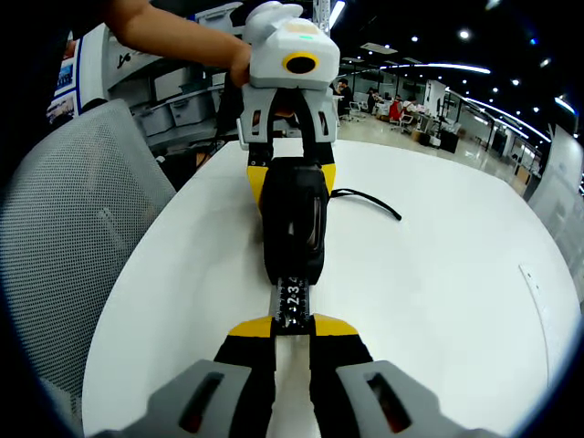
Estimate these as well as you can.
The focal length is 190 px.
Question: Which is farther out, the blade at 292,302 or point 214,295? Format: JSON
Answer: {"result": "point 214,295"}

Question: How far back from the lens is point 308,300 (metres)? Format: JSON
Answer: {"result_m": 0.127}

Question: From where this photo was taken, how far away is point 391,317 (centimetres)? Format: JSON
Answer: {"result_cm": 13.1}

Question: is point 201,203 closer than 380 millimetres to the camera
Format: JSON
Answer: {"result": true}

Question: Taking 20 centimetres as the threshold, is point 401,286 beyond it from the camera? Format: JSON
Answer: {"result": false}

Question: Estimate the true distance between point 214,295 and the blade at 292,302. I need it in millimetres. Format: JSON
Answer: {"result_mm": 70}

